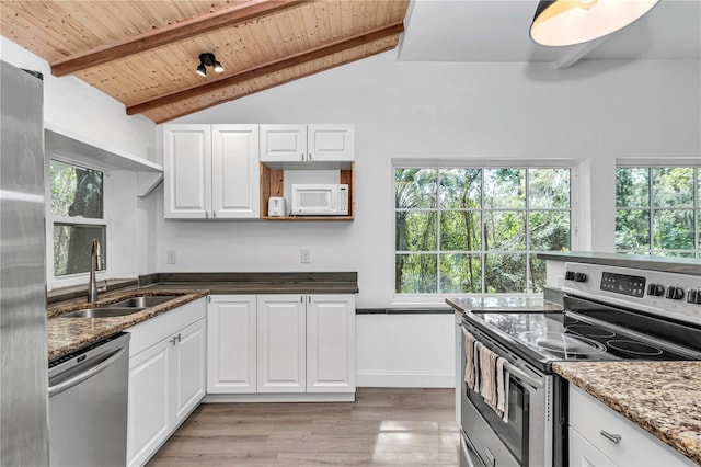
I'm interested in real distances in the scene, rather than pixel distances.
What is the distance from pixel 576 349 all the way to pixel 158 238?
10.5ft

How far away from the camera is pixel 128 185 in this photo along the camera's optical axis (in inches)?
119

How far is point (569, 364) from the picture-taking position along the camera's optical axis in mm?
1089

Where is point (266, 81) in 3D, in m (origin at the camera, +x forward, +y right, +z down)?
(3.12, -0.70, -1.27)

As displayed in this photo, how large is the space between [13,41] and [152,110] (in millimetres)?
1102

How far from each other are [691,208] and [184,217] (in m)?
4.34

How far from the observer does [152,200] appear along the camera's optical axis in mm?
3242

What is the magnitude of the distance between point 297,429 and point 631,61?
4015 mm

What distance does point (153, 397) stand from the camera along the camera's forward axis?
2.04m

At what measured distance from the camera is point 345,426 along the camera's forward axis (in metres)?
2.47

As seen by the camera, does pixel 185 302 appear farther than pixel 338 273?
No

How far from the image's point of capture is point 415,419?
8.46 ft

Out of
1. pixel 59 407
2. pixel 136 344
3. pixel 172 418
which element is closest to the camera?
pixel 59 407

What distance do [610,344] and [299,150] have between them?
2328 millimetres

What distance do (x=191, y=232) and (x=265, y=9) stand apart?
6.39ft

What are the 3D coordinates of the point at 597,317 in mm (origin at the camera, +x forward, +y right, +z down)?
(1620, 1070, 363)

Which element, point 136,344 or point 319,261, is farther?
point 319,261

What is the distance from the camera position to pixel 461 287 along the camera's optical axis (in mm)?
3369

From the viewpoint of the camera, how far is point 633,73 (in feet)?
10.7

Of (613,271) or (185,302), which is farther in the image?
(185,302)

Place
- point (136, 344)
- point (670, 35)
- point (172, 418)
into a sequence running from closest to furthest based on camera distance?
point (136, 344), point (172, 418), point (670, 35)

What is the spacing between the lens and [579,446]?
40.8 inches

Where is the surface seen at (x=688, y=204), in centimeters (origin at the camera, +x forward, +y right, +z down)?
(332, 300, -26)
